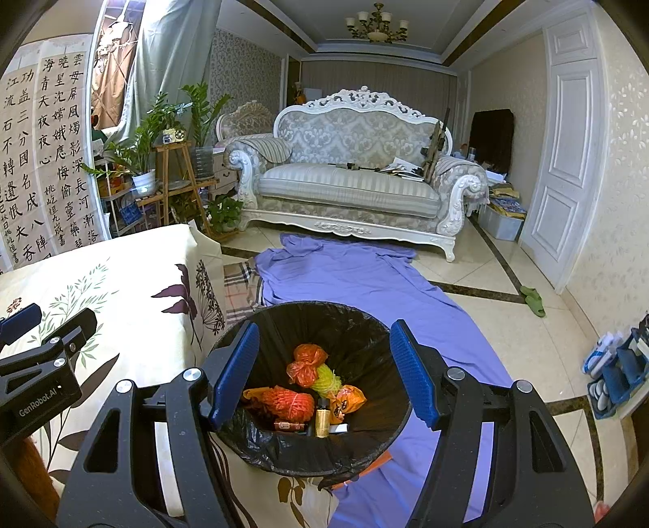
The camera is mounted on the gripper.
How far does the camera sit from the surface at (x=463, y=133) in feet? Round it.
12
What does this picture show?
A black two-jawed gripper with blue tips is in front of a black-lined bin holding a few colourful items, in a living room with plants and a carved white-framed sofa.
If you measured from the camera, would the small gold bottle at (x=323, y=418) or the ornate sofa at (x=349, y=179) be closer?
small gold bottle
what depth is the purple sheet at (x=345, y=276) at
(in feet) Round it.
5
Measured from the camera, is the black bag at (x=357, y=325) farther than the surface at (x=514, y=246)?
no
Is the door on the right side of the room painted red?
No, the door is white.
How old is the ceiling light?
Can't tell from a photo.
